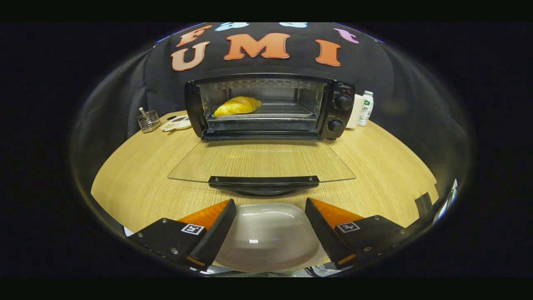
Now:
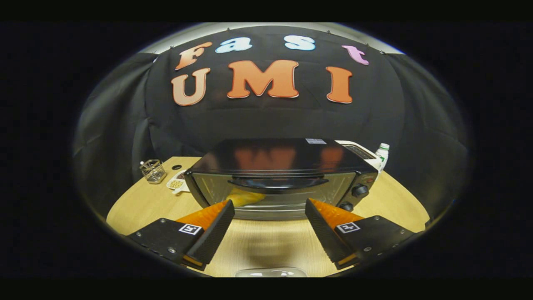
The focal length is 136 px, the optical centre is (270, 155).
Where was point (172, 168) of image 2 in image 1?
[167, 119]
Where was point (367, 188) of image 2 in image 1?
[347, 105]
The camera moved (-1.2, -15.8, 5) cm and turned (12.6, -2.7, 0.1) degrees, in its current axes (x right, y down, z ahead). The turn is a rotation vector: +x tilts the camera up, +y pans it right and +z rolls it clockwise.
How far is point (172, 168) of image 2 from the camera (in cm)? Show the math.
Match in image 1: (167, 119)
Lens distortion: too large to triangulate
Depth by eye ≈ 61.8 cm
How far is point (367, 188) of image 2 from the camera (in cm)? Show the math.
Match in image 1: (347, 105)
Lens distortion: too large to triangulate
Depth by eye ≈ 23.1 cm
